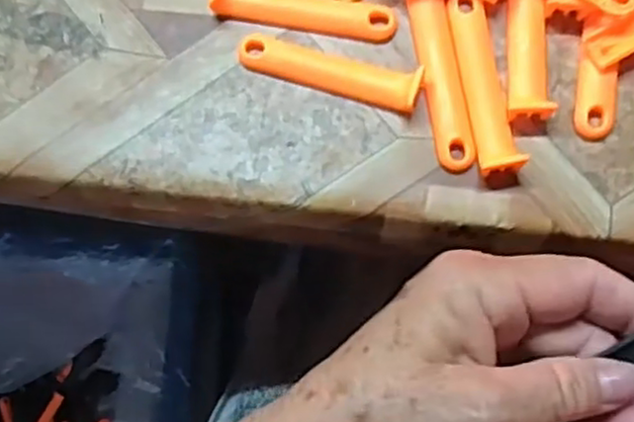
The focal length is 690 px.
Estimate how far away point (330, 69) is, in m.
0.277
